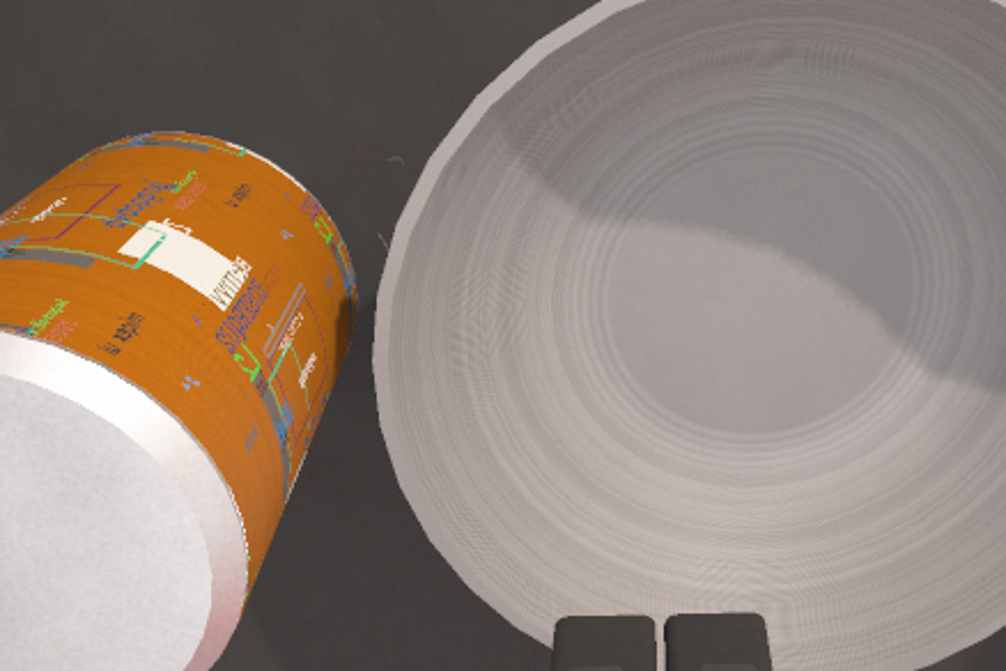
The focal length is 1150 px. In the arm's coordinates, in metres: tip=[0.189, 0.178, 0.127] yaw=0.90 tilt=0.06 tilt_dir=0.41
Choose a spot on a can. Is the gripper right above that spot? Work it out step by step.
Can: pixel (152, 417)
Going straight down, the gripper lands at: (609, 184)
Offset right in the picture: about -0.068 m
Offset up in the picture: about 0.000 m
Picture right, in the arm's axes = (cos(yaw), sin(yaw)) = (cos(0.90), sin(0.90)) = (0.622, 0.783)
Picture up, in the arm's axes = (-sin(yaw), cos(yaw)) = (-0.783, 0.622)
Move = offset right * picture right + offset up * picture up = -0.068 * (0.622, 0.783) + 0.000 * (-0.783, 0.622) = (-0.042, -0.053) m
Goal = tip + move = (0.189, 0.178) + (-0.042, -0.053) = (0.147, 0.125) m
Distance to move = sqrt((-0.042)^2 + (-0.053)^2) = 0.068 m
Lined up (within 0.02 m)? 0.068 >= 0.02, so no
